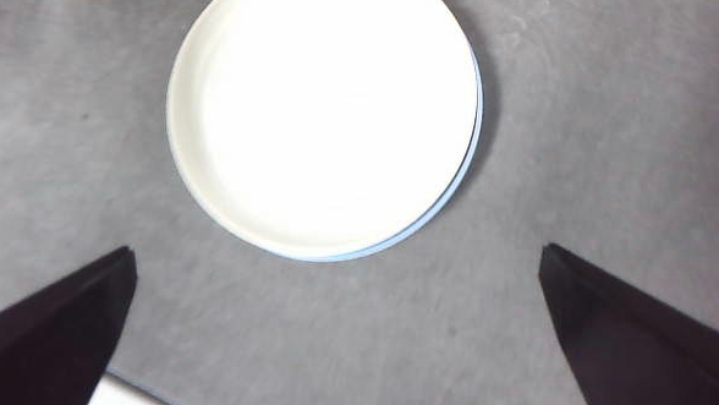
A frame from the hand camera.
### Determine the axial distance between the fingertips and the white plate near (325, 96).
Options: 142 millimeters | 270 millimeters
270 millimeters

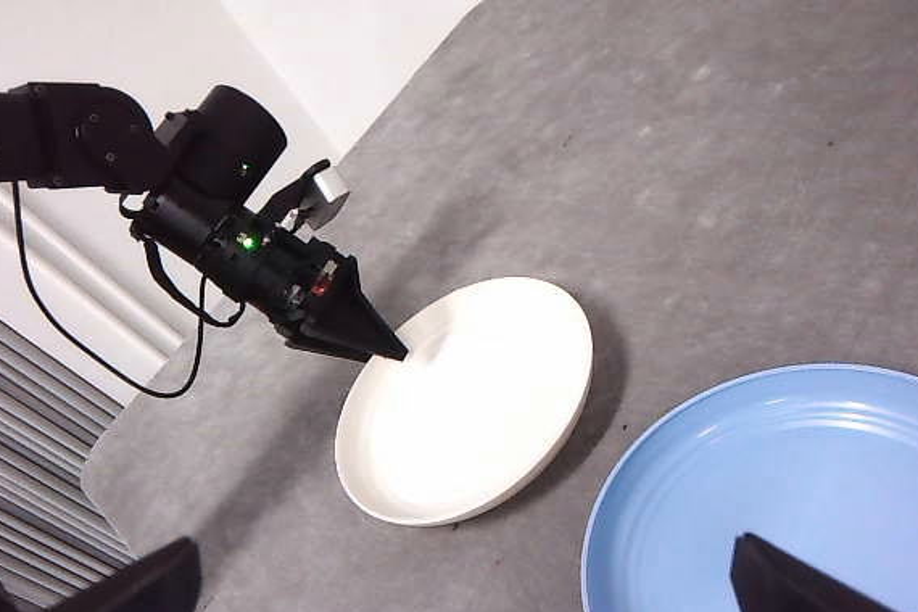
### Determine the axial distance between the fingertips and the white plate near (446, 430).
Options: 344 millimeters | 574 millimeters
344 millimeters

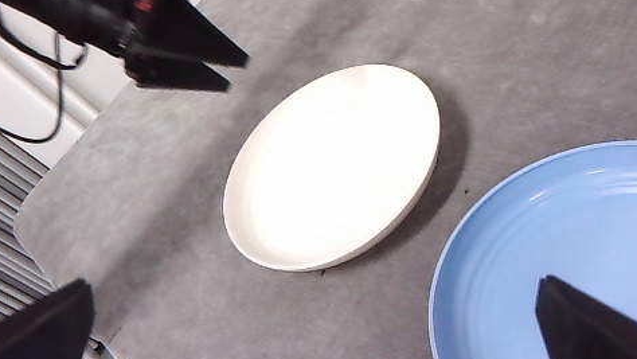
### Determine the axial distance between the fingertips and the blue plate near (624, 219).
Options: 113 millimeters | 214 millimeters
214 millimeters

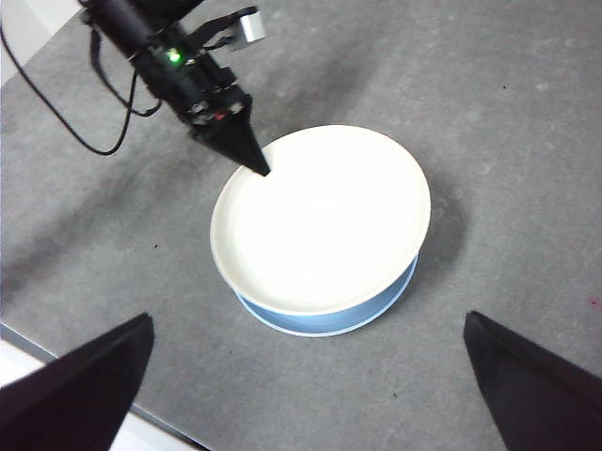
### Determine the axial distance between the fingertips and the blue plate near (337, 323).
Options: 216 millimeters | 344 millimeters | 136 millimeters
216 millimeters

